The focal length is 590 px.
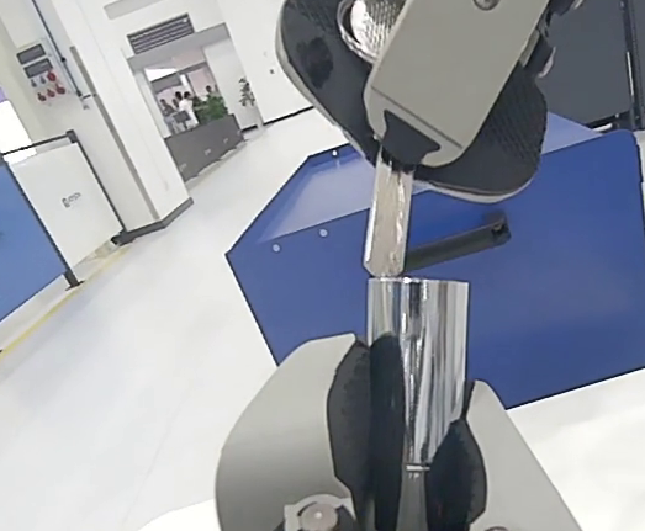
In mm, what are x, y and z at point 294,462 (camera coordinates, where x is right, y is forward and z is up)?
(-5, 92, -31)

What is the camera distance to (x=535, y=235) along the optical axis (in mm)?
560

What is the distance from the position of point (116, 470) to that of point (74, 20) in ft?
16.238

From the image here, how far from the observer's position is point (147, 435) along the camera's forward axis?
2.229m

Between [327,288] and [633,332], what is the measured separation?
1.046 feet

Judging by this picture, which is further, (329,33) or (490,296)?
(490,296)

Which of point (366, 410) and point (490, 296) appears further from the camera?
point (490, 296)

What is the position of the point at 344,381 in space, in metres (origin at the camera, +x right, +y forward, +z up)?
(0.004, 0.110, -0.021)

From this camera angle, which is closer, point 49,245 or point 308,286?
point 308,286

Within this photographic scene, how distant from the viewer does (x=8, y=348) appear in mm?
4243

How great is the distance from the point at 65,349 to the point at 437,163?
3.973 meters

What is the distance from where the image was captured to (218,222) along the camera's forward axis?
5793 millimetres

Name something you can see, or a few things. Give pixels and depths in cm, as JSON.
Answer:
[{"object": "key", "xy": [390, 226], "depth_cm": 12.0}, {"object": "chrome lock", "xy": [414, 335], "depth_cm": 11.4}]

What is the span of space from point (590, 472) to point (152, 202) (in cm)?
639.9

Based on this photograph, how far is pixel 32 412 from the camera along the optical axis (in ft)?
9.506

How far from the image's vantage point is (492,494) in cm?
9.1

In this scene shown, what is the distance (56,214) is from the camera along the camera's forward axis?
5.559 metres

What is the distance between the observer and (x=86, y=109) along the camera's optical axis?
620.5cm
